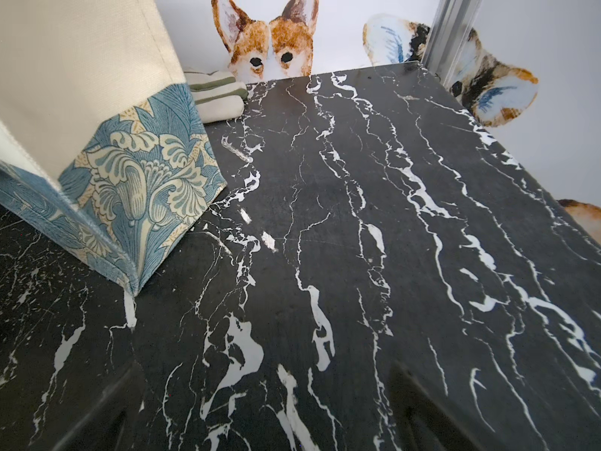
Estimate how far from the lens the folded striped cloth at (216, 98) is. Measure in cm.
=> 32.5 centimeters
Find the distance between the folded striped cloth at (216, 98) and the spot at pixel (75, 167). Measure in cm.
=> 24.2 centimeters
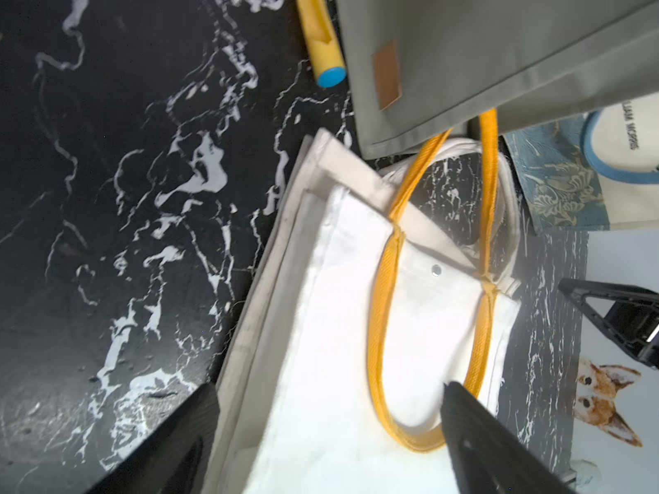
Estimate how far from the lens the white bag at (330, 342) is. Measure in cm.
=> 21.7 centimeters
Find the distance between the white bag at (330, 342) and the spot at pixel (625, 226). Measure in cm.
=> 50.7 centimeters
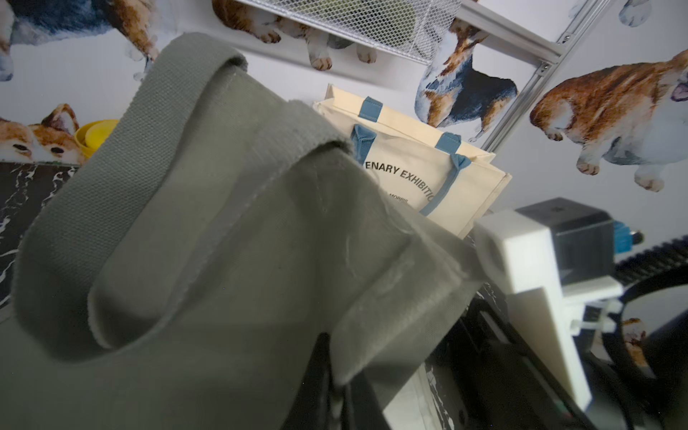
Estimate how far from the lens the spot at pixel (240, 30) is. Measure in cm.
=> 40.4 centimeters
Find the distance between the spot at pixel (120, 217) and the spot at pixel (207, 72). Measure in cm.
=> 8.3 centimeters
